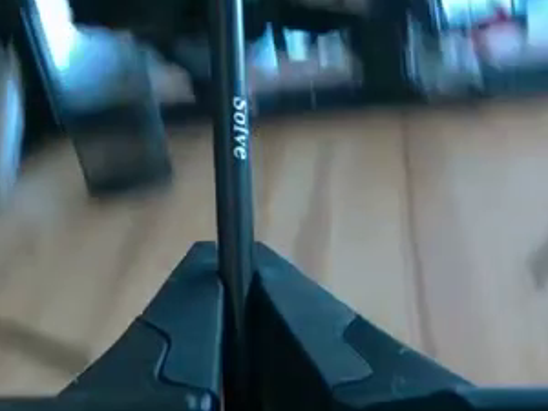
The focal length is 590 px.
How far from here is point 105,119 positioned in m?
0.474

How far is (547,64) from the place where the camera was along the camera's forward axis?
1.861ft

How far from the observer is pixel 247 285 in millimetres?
90

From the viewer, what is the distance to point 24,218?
1.633ft

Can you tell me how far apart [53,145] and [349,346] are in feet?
2.058

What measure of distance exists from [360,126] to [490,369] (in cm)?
29.3

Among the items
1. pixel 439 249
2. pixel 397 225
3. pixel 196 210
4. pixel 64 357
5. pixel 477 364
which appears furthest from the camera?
pixel 196 210

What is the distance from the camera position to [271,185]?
490mm

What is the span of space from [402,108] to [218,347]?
0.536 m

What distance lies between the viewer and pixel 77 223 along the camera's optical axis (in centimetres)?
47.9

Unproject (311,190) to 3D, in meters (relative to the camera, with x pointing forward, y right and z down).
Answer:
(0.473, 0.027, -0.012)

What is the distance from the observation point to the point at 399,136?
53.2 cm

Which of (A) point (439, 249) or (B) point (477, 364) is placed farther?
(A) point (439, 249)

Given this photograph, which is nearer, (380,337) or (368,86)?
(380,337)

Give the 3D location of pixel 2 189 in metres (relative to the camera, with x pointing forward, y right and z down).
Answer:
(0.554, -0.266, -0.015)

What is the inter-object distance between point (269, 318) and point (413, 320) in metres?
0.273

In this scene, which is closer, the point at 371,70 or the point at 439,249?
the point at 439,249

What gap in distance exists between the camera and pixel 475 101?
56.9 centimetres

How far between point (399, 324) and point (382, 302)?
0.020 metres

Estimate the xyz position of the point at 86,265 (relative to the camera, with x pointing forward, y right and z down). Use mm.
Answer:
(423, -137, 44)

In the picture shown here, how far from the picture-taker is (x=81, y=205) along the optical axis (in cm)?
50.3

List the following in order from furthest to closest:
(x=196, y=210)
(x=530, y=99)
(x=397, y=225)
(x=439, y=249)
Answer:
(x=530, y=99)
(x=196, y=210)
(x=397, y=225)
(x=439, y=249)
